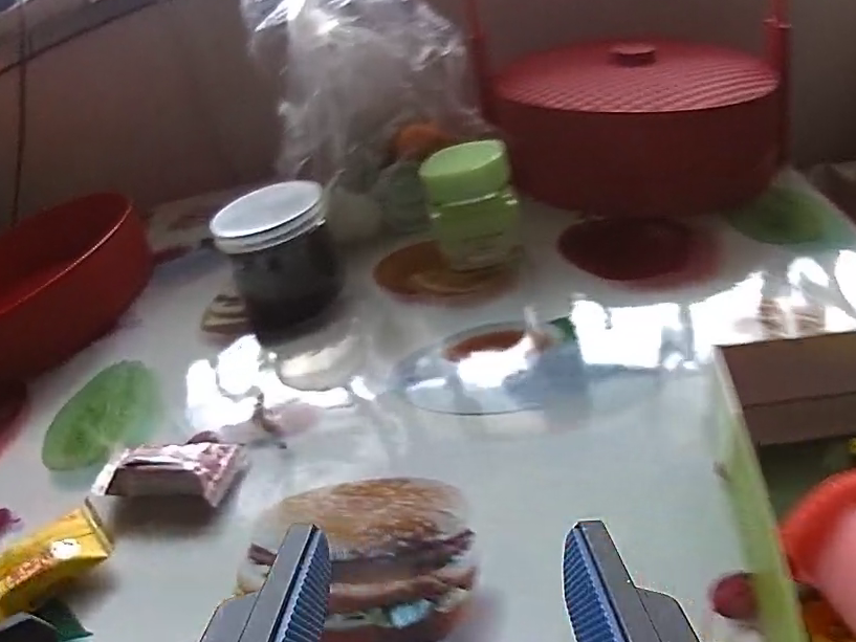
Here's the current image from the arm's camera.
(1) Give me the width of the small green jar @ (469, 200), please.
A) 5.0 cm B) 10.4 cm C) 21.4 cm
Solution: A
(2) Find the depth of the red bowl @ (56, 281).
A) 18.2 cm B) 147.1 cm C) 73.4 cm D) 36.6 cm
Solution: D
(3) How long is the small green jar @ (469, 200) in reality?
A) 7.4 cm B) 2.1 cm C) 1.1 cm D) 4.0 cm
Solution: A
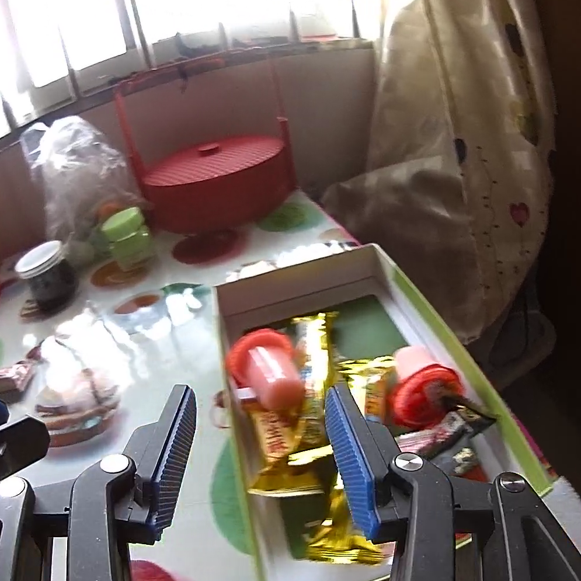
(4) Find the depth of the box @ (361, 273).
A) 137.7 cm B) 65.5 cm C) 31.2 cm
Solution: C
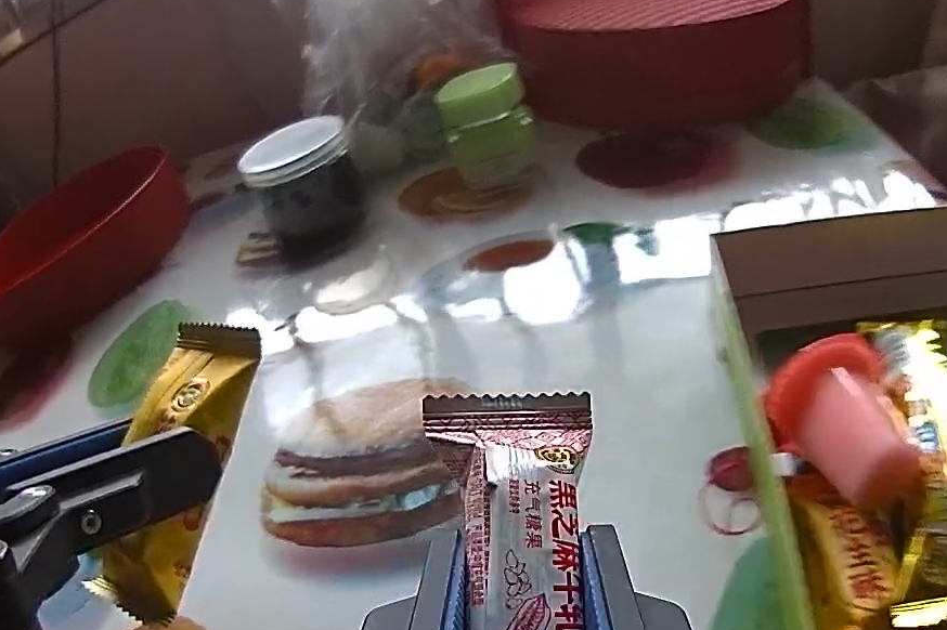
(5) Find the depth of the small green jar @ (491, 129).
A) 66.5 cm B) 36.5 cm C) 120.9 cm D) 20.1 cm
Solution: B
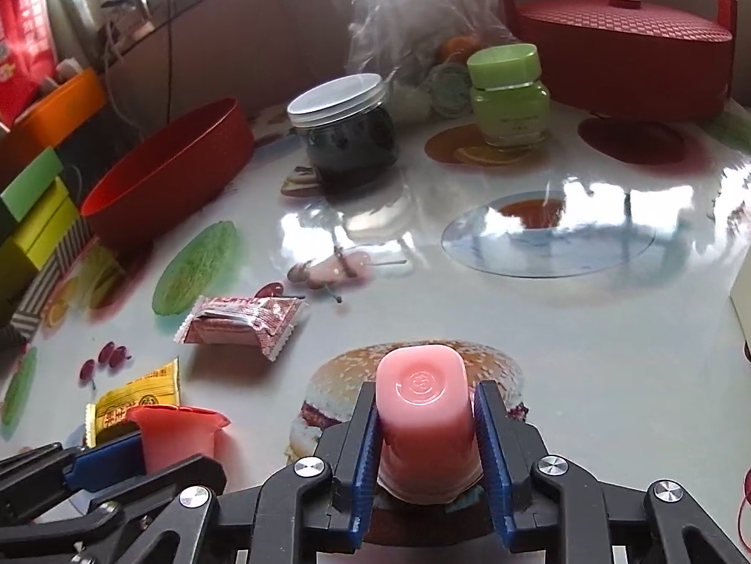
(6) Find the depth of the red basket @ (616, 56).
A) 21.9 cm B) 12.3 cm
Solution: A
